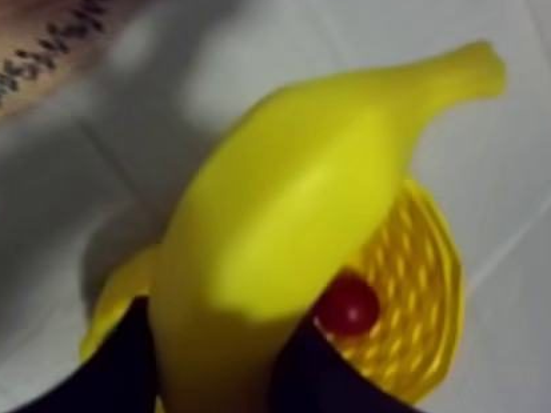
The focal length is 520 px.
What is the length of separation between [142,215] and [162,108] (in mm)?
66

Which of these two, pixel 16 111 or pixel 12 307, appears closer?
pixel 16 111

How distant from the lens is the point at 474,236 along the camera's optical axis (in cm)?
41.9

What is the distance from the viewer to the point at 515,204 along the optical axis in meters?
0.432

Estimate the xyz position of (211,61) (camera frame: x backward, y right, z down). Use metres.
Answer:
(-0.306, -0.038, -0.088)

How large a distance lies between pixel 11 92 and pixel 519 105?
1.281 feet

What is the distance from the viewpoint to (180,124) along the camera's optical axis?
30.7 cm

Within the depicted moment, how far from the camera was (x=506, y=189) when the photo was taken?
16.64 inches

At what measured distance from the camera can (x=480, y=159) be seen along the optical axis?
1.324 feet

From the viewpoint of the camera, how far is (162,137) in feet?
0.999

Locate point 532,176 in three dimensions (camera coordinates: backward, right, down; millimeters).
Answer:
(-434, 236, -26)

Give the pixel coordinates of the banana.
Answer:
(292,225)

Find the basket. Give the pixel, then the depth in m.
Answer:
[426, 279], 0.323 m

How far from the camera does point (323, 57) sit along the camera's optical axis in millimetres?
333

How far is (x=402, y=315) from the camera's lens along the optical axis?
0.349 metres

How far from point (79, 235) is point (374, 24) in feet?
0.790

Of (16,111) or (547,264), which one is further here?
(547,264)

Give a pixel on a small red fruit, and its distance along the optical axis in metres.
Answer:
[348,304], 0.345 metres

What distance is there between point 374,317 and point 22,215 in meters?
0.239

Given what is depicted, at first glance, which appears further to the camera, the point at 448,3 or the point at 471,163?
the point at 471,163
